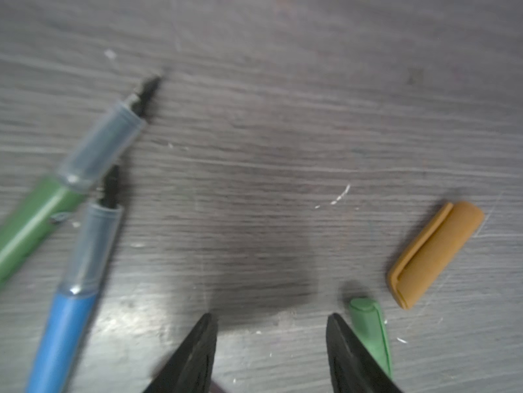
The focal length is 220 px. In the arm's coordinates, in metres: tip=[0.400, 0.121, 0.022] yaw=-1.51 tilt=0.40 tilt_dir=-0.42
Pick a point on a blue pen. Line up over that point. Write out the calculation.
Blue pen: at (78, 290)
Where the gripper would land: (273, 312)
Offset right in the image ≈ -0.071 m
Offset up in the image ≈ 0.023 m
Image right, in the arm's axes = (cos(yaw), sin(yaw)) = (cos(-1.51), sin(-1.51)) = (0.061, -0.998)
Image up, in the arm's axes = (-sin(yaw), cos(yaw)) = (0.998, 0.061)
Move = offset right · image right + offset up · image up = -0.071 · (0.061, -0.998) + 0.023 · (0.998, 0.061) = (0.019, 0.072) m
New position = tip + move = (0.400, 0.121) + (0.019, 0.072) = (0.419, 0.193) m
Distance to move = √(0.019² + 0.072²) = 0.074 m
Lined up before the move (within 0.02 m)? 0.074 ≥ 0.02, so no
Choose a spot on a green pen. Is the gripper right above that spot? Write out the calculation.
Green pen: at (61, 191)
Where the gripper would land: (273, 312)
Offset right in the image ≈ -0.074 m
Offset up in the image ≈ 0.055 m
Image right, in the arm's axes = (cos(yaw), sin(yaw)) = (cos(-1.51), sin(-1.51)) = (0.061, -0.998)
Image up, in the arm's axes = (-sin(yaw), cos(yaw)) = (0.998, 0.061)
Move = offset right · image right + offset up · image up = -0.074 · (0.061, -0.998) + 0.055 · (0.998, 0.061) = (0.050, 0.077) m
New position = tip + move = (0.400, 0.121) + (0.050, 0.077) = (0.450, 0.198) m
Distance to move = √(0.050² + 0.077²) = 0.092 m
Lined up (within 0.02 m)? 0.092 ≥ 0.02, so no
